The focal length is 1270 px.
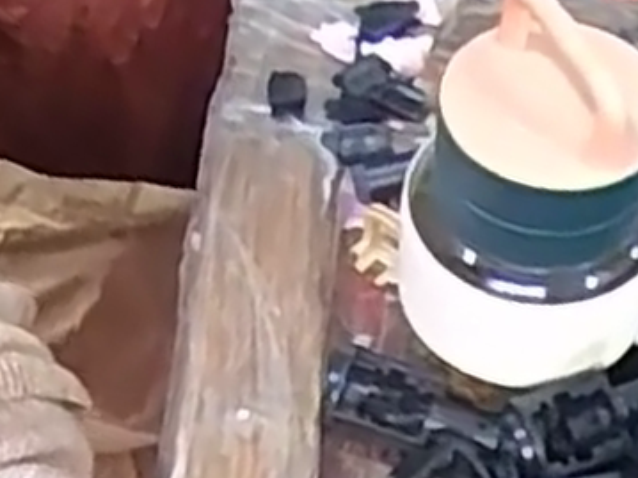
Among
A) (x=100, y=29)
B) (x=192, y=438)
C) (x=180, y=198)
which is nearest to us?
(x=192, y=438)

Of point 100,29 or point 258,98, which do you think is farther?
point 100,29

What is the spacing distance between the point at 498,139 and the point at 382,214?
107 mm

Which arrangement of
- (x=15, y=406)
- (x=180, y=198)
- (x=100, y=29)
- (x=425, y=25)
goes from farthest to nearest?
(x=100, y=29) > (x=180, y=198) > (x=425, y=25) > (x=15, y=406)

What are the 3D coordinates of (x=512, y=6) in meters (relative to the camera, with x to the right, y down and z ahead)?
(0.051, -0.062, 0.333)

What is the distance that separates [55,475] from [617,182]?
6.13 inches

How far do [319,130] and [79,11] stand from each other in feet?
1.527

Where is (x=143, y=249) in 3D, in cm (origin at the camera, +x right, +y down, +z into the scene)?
(-9.8, 0.6, 71.7)

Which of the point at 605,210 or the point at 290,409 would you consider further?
the point at 290,409

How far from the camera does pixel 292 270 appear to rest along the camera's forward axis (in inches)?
16.18

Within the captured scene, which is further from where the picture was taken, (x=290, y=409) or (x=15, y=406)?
(x=290, y=409)

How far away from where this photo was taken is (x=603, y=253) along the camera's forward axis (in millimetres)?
347

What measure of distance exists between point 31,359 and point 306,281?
0.104m

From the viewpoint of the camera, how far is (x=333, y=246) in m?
0.430

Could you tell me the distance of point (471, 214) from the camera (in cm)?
33.3

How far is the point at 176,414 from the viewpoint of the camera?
38.4 centimetres

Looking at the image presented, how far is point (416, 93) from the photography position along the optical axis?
17.72 inches

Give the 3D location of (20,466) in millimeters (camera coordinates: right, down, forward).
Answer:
(-70, 53, 304)

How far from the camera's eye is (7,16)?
0.797m

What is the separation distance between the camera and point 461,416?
379 mm

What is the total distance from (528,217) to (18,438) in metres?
0.137

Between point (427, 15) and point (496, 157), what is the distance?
176 mm

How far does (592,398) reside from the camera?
368mm
